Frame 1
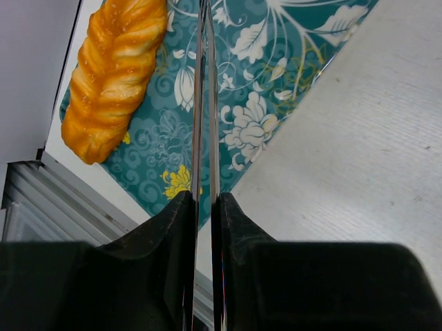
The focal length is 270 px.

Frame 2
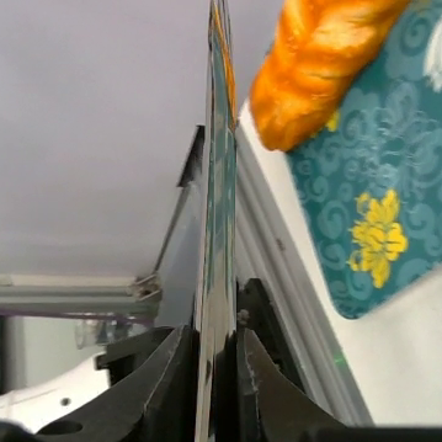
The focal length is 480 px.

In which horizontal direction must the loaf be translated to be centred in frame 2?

left

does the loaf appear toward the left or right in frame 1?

left

